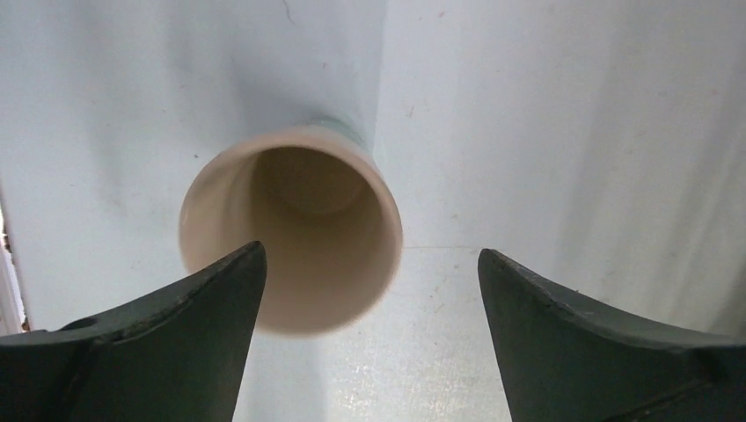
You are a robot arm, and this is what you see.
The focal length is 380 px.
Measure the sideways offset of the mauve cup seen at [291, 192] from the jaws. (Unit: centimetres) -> My estimate is 6.1 centimetres left.
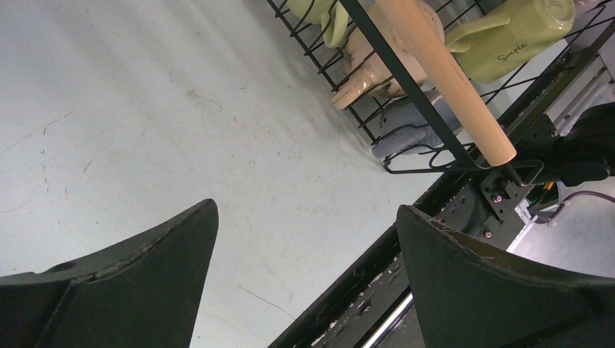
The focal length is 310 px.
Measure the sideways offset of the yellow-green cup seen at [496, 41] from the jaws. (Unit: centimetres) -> My estimate is 23.3 centimetres right.
